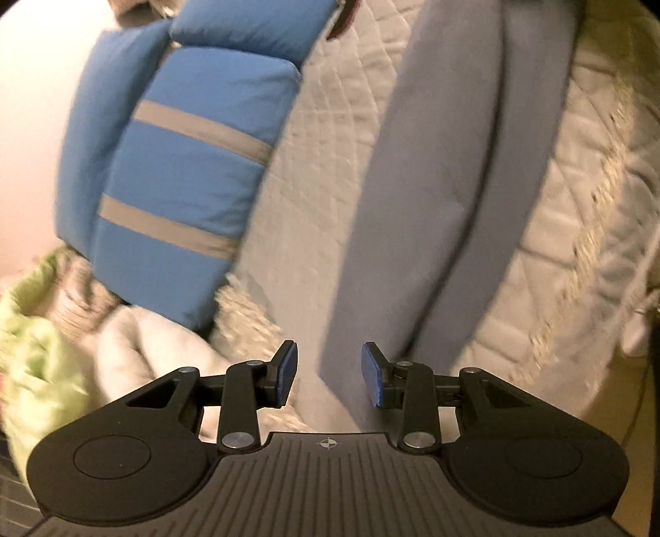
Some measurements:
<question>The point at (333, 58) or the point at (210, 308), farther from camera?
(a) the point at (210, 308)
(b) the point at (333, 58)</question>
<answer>a</answer>
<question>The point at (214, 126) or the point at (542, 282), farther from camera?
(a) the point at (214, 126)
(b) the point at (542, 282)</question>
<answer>a</answer>
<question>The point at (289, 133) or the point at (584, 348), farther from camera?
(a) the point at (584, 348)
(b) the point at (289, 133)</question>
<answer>b</answer>
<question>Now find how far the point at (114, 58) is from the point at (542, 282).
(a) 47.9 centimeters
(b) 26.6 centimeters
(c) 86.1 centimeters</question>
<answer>c</answer>
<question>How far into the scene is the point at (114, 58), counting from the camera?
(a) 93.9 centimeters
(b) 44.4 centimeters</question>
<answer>b</answer>
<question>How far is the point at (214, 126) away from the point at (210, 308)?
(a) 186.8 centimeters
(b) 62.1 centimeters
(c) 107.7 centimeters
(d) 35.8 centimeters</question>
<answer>d</answer>
